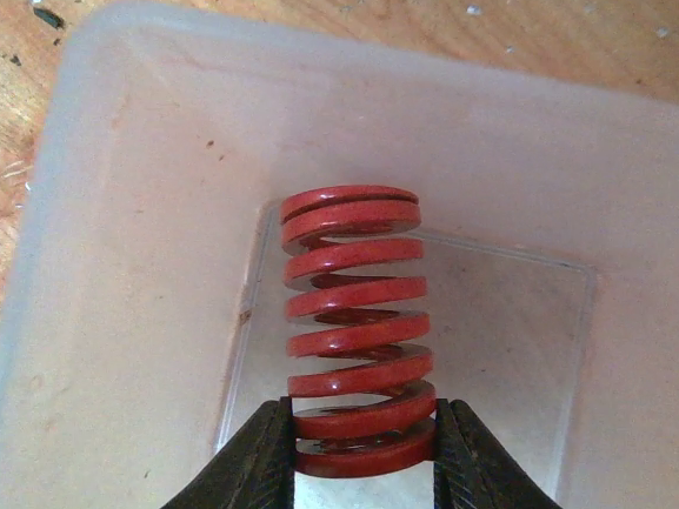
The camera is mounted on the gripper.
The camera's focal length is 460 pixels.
please estimate depth for the point at (665, 59)
Use cm. Format: JSON
Answer: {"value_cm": 12.1}
Is it the point at (398, 461) or the point at (70, 279) that's closer to the camera? Format: JSON
Answer: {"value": "point at (398, 461)"}
How far from the camera would you say the point at (659, 374) is, in cm? Format: JSON
Answer: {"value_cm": 11.6}
How much distance lies between the point at (398, 461) and the point at (665, 59), point to point, in cm? Format: JSON
Answer: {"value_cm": 12.7}
camera to the point at (128, 281) distance pls
Use cm. Format: JSON
Answer: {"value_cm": 12.4}
